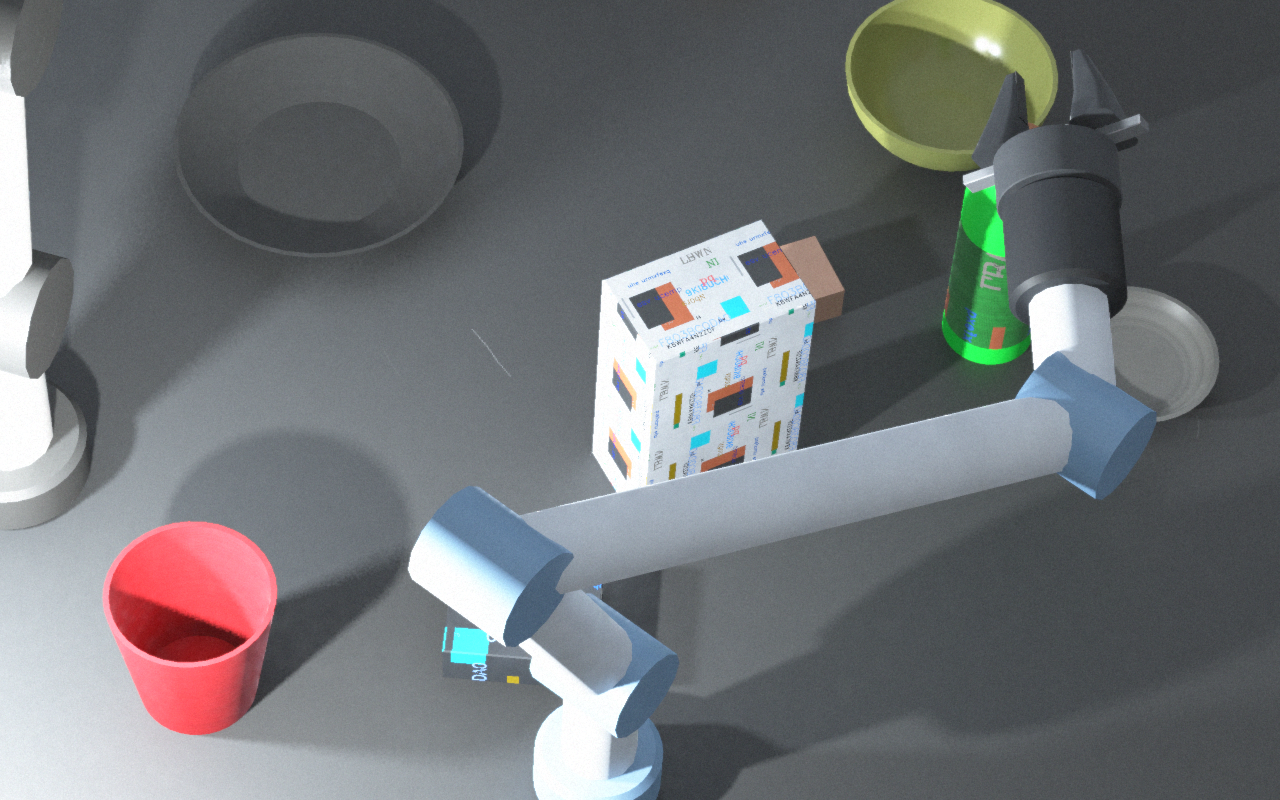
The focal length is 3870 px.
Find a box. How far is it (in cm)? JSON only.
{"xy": [701, 360], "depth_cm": 206.2}
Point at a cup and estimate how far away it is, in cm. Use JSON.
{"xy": [191, 620], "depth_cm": 210.9}
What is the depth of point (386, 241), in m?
2.257
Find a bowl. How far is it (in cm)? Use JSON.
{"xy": [943, 75], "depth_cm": 237.4}
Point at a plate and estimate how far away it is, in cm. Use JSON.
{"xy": [318, 145], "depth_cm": 232.3}
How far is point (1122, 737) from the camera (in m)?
2.111
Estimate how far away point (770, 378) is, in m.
2.110
